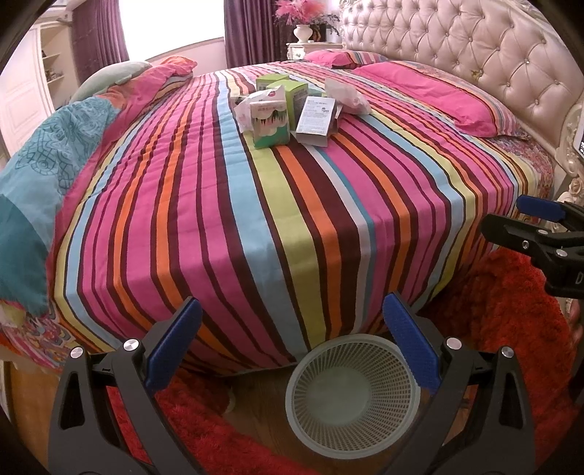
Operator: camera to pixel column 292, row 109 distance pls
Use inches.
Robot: 12.7 inches
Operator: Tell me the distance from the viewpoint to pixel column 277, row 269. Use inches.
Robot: 8.7 inches
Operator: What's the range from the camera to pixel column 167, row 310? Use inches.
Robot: 8.3 inches
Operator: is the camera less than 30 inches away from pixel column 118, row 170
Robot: yes
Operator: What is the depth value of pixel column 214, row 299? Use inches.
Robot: 8.6 inches
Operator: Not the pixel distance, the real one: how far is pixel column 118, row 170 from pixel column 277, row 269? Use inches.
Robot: 15.2 inches
